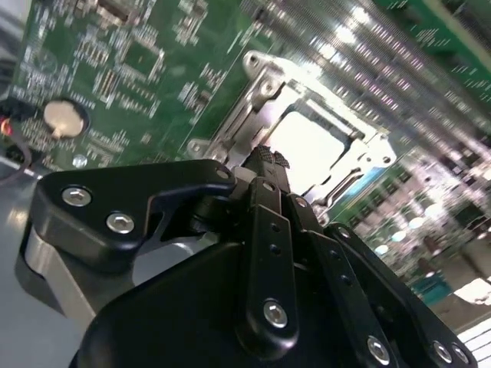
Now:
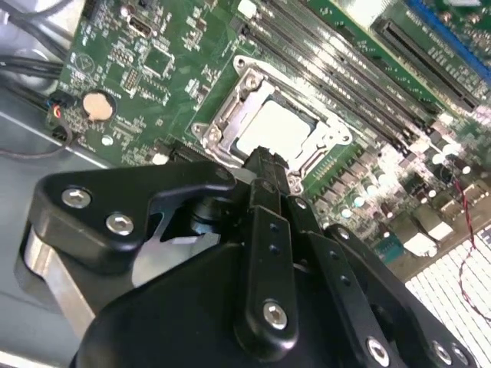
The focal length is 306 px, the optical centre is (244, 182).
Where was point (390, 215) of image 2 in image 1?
[436, 252]
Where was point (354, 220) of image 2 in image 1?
[388, 255]
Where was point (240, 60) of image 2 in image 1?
[252, 58]
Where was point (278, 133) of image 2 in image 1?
[301, 154]
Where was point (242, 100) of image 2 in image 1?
[254, 111]
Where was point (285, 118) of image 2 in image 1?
[311, 134]
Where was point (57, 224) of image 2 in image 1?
on the gripper
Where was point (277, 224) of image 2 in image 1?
on the gripper
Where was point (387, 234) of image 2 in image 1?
[430, 274]
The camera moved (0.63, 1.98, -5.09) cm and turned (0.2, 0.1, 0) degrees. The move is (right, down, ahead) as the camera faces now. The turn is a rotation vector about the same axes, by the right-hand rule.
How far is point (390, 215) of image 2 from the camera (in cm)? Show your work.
Match in image 1: (436, 252)
Lens distortion: small
With the camera's turn undone = (436, 252) rotated by (-0.2, -0.1, 0) degrees = (435, 253)
Disparity in x = 435 − 390 = 45 px
Pixels from centre = 435 − 244 = 191 px
Depth = (focal length × move right − pixels from centre × move ahead) / disparity = (306 × 0.63 − 191 × (-5.09)) / 45 = (192.78 − (-972.19)) / 45 = 1164.97 / 45 = 25.9 cm
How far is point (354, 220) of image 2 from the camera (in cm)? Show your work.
Match in image 1: (388, 255)
Lens distortion: small
With the camera's turn undone = (388, 255) rotated by (-0.2, -0.1, 0) degrees = (387, 256)
Disparity in y = 256 − 220 = 36 px
Pixels from centre = 256 − 182 = 74 px
Depth = (focal length × move down − pixels from centre × move ahead) / disparity = (306 × 1.98 − 74 × (-5.09)) / 36 = (605.88 − (-376.66)) / 36 = 982.54 / 36 = 27.3 cm
